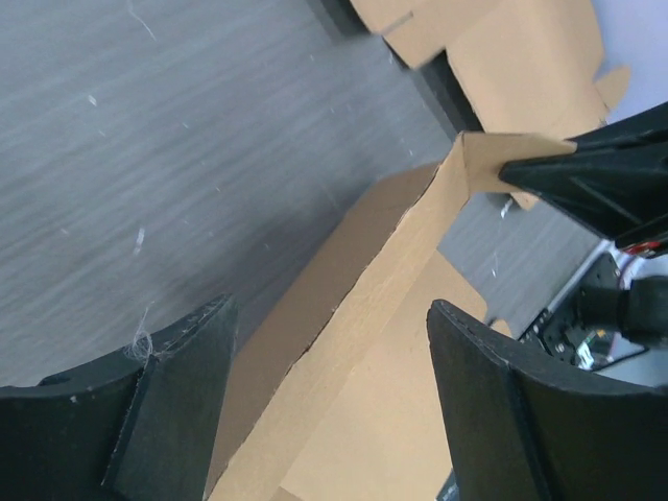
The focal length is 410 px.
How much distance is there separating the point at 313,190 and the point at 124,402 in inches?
14.50

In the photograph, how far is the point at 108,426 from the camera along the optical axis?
6.6cm

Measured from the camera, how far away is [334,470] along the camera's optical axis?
1.397 ft

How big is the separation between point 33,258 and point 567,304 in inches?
25.10

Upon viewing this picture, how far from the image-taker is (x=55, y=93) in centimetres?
33.0

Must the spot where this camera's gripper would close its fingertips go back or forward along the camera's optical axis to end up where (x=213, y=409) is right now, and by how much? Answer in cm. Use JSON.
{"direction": "back", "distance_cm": 2.8}

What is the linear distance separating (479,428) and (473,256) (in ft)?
1.49

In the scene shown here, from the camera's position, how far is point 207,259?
379 millimetres

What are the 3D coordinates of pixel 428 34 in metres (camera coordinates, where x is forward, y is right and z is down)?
(0.492, 0.114, -0.264)

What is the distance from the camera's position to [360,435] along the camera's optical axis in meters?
0.44

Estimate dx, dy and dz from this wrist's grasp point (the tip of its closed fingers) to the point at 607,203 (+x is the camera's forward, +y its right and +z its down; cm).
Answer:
(7.8, 15.6, -4.5)

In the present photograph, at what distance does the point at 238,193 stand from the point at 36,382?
22.7 cm

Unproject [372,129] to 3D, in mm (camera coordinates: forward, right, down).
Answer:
(462, 42, -138)

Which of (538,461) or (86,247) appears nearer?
(538,461)

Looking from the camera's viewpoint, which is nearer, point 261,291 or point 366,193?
point 261,291

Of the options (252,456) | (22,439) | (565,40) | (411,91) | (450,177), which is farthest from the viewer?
(565,40)

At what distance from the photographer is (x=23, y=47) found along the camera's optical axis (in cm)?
32.1

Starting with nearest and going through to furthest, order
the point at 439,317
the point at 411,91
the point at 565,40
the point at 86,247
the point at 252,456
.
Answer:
the point at 439,317 < the point at 252,456 < the point at 86,247 < the point at 411,91 < the point at 565,40

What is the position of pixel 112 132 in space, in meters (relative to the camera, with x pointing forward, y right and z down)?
(0.347, -0.190, -0.103)

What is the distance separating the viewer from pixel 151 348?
0.09 m

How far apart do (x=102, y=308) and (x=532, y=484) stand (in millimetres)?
353

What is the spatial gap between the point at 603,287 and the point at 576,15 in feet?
1.36

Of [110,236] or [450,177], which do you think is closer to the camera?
[450,177]

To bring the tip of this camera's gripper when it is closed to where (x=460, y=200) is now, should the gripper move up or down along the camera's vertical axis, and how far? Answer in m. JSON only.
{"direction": "up", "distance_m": 0.049}

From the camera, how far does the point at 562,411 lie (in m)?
0.06

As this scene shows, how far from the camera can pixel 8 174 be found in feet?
1.03

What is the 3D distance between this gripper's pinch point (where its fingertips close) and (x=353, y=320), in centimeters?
7.1
